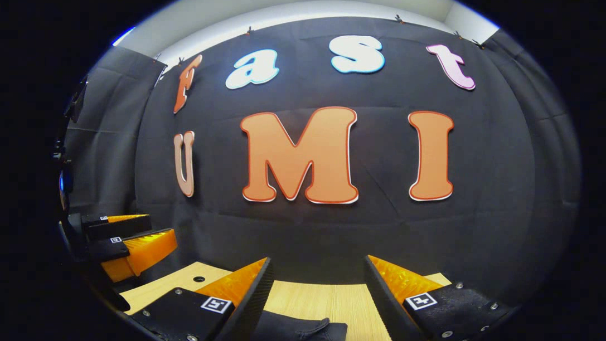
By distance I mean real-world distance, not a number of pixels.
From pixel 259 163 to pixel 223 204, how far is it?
227mm

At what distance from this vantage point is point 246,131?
54.9 centimetres

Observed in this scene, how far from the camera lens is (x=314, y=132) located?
501mm

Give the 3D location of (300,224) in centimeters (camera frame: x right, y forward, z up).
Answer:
(-1.0, 52.7, -18.7)

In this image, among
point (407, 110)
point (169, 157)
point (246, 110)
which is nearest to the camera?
point (407, 110)

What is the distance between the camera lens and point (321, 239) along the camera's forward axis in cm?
51.8

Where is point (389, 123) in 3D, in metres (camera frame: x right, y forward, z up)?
(0.250, 0.465, 0.159)

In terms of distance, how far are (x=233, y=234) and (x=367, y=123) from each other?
2.037ft

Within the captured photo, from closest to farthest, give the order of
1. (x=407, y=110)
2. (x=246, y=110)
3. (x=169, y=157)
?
(x=407, y=110), (x=246, y=110), (x=169, y=157)

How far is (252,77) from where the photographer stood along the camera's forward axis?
563mm

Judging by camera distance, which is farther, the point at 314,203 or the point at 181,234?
the point at 181,234

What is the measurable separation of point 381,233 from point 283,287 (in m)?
0.430

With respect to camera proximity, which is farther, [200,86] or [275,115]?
[200,86]

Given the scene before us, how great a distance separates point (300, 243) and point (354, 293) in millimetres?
296

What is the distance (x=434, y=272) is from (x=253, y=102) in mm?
1021

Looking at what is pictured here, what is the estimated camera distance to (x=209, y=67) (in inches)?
24.18

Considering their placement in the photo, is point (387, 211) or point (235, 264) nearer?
point (387, 211)

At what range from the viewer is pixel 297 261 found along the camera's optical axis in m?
0.544

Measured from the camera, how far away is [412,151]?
0.455 metres

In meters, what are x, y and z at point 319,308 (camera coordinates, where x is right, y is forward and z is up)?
(0.042, 0.391, -0.483)

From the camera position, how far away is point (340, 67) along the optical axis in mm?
498

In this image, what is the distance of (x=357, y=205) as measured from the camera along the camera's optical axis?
1.600ft

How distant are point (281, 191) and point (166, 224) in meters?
0.630
